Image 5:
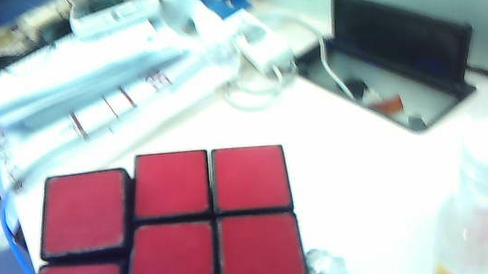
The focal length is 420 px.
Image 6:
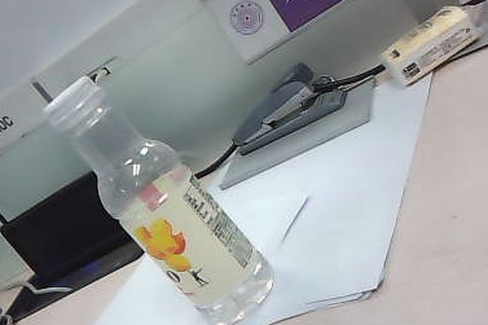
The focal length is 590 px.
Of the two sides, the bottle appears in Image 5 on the right.
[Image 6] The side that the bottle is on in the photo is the left.
